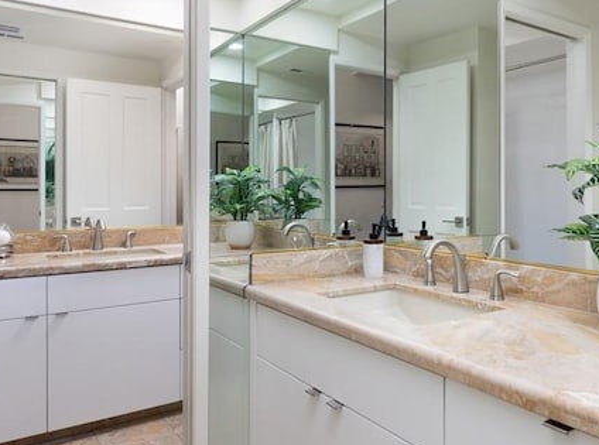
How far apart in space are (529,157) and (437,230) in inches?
21.3

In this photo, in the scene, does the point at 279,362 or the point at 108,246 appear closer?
the point at 279,362

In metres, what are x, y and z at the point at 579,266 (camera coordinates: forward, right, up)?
(1.40, 0.79, -0.12)

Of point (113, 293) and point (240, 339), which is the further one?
point (113, 293)

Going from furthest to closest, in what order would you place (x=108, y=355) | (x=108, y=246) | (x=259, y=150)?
1. (x=108, y=246)
2. (x=108, y=355)
3. (x=259, y=150)

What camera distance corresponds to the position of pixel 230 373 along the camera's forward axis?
184 centimetres

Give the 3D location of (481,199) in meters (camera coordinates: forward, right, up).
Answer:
(1.84, 0.67, 0.08)

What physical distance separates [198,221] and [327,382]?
68 cm

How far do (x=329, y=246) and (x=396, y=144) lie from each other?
1.78ft

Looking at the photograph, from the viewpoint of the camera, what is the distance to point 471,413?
3.19 feet

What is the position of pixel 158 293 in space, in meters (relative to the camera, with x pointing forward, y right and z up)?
(2.63, -0.74, -0.37)

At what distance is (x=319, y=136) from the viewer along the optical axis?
7.12 ft

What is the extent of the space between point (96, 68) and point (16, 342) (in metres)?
1.60

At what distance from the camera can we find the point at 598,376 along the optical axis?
2.98 feet

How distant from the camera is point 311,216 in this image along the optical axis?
2.18m

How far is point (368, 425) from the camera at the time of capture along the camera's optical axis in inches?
48.7

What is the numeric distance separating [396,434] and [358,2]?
69.1 inches

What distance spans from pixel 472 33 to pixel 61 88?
2222 millimetres

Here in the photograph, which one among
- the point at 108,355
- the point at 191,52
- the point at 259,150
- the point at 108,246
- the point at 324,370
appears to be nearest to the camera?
the point at 324,370

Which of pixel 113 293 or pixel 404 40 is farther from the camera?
pixel 113 293

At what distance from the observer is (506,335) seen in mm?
1175

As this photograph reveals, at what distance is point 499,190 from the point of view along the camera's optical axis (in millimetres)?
1722

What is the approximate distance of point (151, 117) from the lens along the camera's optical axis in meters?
3.12
